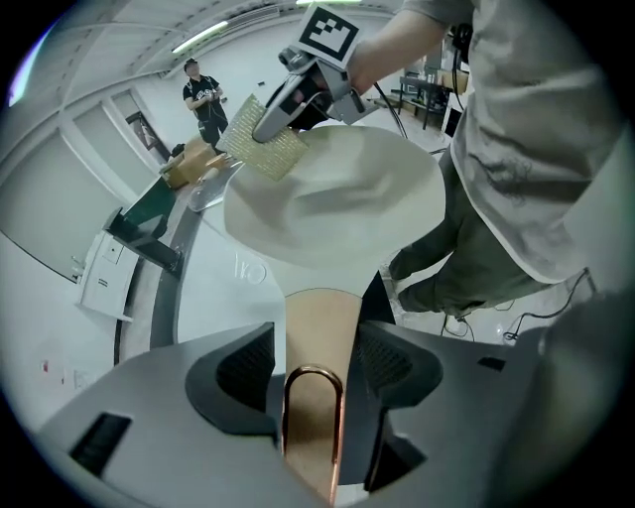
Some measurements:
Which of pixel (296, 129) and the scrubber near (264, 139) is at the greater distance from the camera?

Pixel (296, 129) is the more distant one.

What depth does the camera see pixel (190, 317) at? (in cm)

Approximately 23.8 cm.

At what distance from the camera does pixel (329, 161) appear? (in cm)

Depth: 29.3 cm.

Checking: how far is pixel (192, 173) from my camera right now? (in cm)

Somewhere near 205.6 cm.

